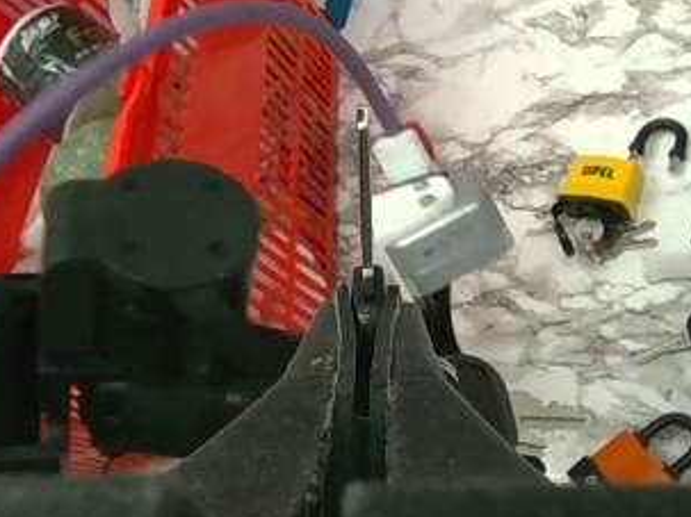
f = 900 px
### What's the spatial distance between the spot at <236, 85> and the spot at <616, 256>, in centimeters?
28.6

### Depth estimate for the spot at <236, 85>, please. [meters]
0.633

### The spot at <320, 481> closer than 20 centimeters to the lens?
yes

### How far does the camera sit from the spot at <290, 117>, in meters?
0.700

